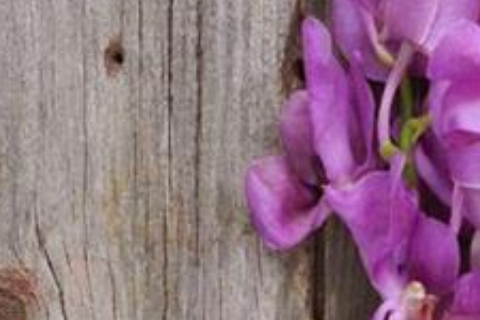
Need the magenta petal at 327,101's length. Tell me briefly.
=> 41 millimeters, roughly.
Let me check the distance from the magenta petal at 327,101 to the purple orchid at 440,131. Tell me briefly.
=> About 34 millimeters, straight-line.
